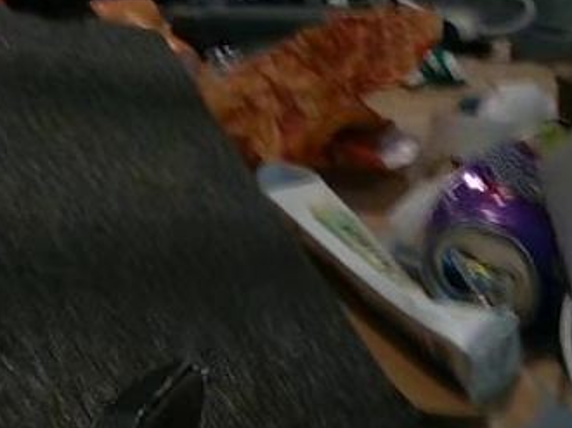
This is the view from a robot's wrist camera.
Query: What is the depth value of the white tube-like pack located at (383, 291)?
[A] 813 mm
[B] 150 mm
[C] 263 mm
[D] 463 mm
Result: [C]
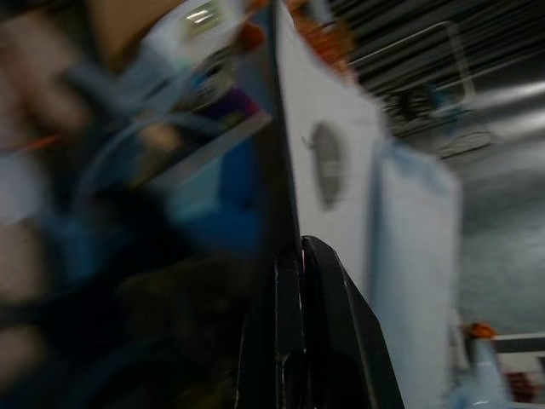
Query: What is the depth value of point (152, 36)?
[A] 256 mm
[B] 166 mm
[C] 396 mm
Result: [B]
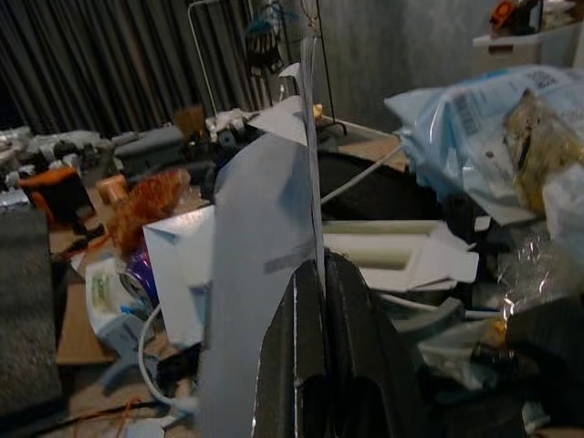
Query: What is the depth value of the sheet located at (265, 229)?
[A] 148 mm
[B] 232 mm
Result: [A]
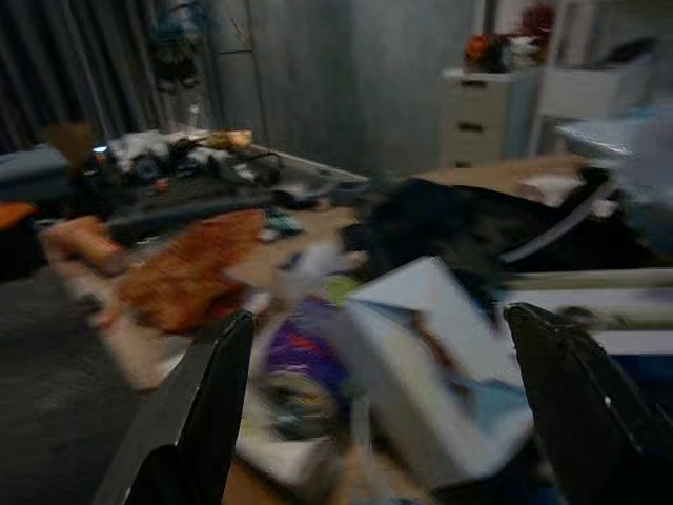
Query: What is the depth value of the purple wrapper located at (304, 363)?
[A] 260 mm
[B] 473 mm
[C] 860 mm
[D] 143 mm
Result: [A]
